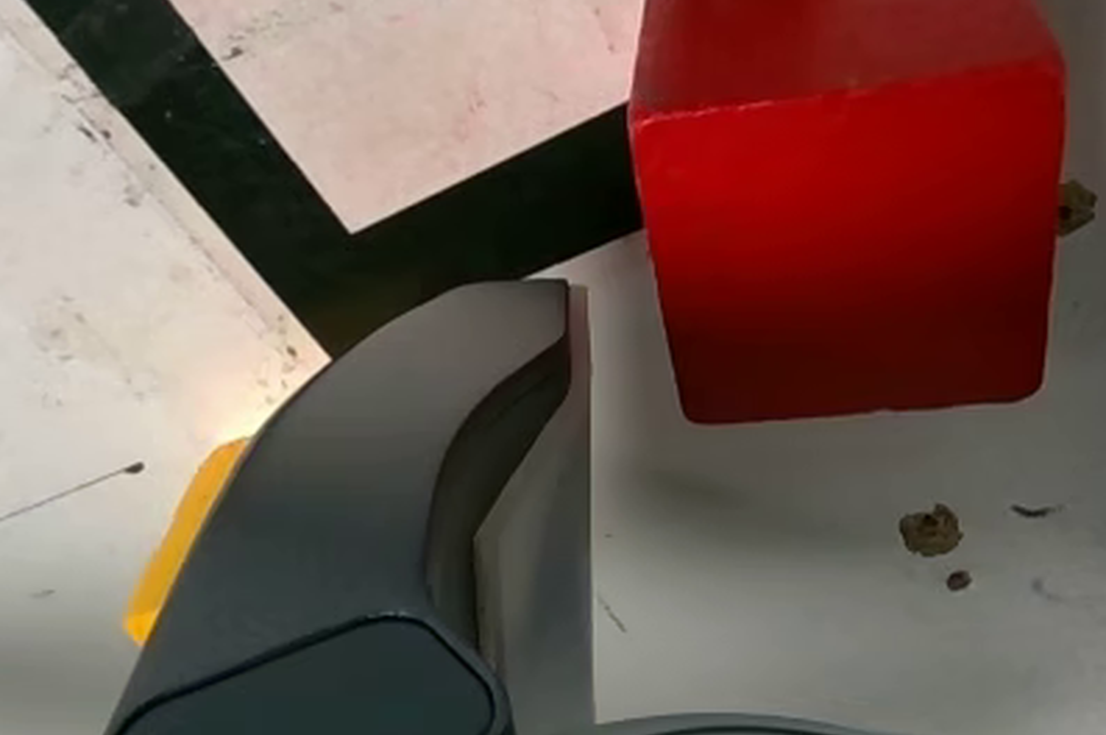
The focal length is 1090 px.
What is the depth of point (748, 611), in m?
0.210
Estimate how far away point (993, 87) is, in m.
0.097
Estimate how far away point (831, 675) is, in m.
0.220
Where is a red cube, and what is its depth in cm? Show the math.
Position in the image: (851, 165)
Edge pixels: (640, 194), (1062, 156)
Size in pixels = sqrt((1062 - 640)^2 + (194 - 156)^2) = 424 px
Real size ≈ 3.9 cm
Distance = focal length * real size / size in pixels = 1090 * 3.9 / 424 = 10.0 cm
